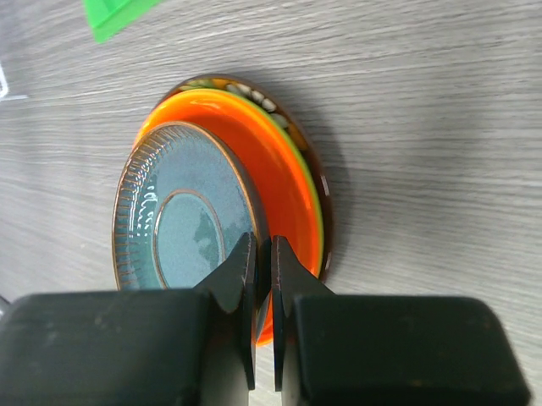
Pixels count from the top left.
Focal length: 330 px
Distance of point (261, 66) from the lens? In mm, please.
182 mm
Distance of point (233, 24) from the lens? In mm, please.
186 mm
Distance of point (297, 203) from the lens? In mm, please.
146 mm
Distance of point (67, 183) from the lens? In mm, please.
346 mm
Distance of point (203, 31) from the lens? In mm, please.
199 mm
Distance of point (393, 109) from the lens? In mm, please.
149 mm
